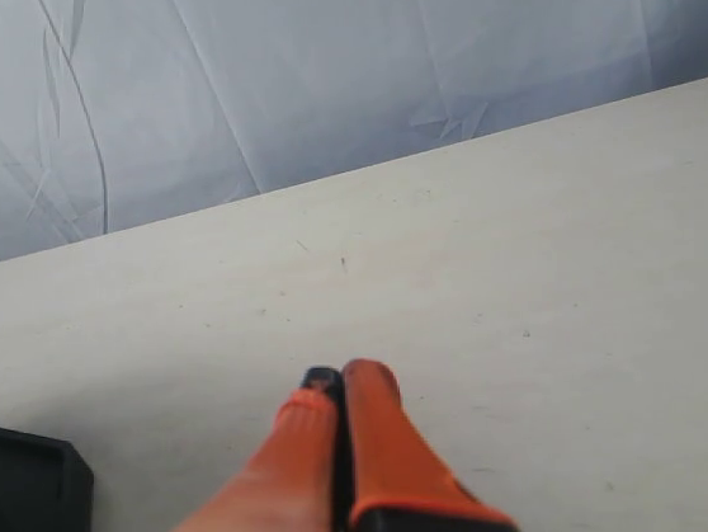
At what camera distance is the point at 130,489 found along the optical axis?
399 mm

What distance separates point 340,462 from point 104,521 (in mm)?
346

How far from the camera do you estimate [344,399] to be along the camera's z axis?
0.10 m

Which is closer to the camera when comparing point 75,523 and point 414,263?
point 75,523

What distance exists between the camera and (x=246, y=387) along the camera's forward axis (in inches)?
17.59

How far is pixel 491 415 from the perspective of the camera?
1.190ft

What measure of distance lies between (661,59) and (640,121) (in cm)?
11.4

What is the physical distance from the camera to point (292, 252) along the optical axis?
589 mm

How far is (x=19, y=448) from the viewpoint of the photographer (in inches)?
16.44

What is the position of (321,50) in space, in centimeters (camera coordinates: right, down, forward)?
(-3.4, -22.9, 65.8)

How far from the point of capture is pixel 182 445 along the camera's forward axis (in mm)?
418

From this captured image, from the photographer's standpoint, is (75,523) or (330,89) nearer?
(75,523)

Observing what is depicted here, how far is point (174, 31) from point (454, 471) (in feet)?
1.73

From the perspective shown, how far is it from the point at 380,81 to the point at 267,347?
343 mm

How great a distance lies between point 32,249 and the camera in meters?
0.81

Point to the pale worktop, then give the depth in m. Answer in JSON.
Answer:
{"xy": [551, 282], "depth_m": 0.443}

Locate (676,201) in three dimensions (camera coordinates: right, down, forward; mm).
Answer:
(244, -49, 478)

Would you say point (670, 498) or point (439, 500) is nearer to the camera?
point (439, 500)
